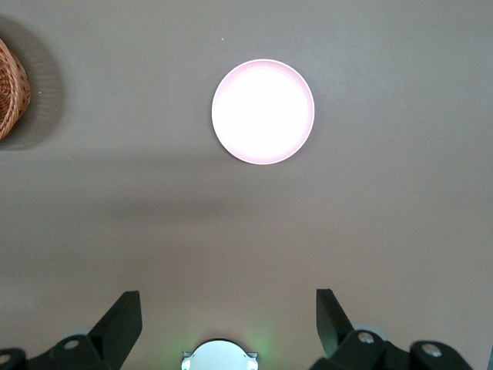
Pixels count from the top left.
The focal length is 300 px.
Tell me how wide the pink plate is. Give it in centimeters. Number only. 19.7
